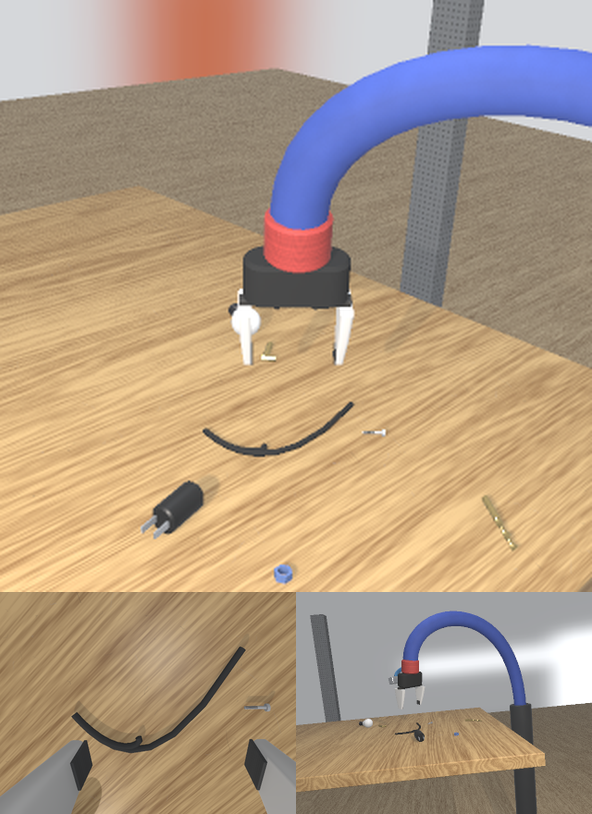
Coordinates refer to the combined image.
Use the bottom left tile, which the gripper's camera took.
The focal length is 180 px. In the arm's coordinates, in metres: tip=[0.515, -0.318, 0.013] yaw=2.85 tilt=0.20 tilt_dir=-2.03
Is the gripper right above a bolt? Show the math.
Bolt: at (265, 707)
Going straight down, the gripper lands at: (164, 703)
Gap right in the image ≈ 0.090 m
Gap up in the image ≈ -0.004 m
Image right, in the arm's axes = (cos(yaw), sin(yaw)) = (cos(2.85), sin(2.85)) = (-0.958, 0.287)
Image up, in the arm's axes = (-sin(yaw), cos(yaw)) = (-0.287, -0.958)
Move = gap right · image right + gap up · image up = 0.090 · (-0.958, 0.287) + (-0.004) · (-0.287, -0.958) = (-0.085, 0.030) m
New position = tip + move = (0.515, -0.318) + (-0.085, 0.030) = (0.430, -0.288) m
Distance to move = √((-0.085)² + 0.030²) = 0.090 m
Lined up (within 0.02 m)? 0.090 ≥ 0.02, so no
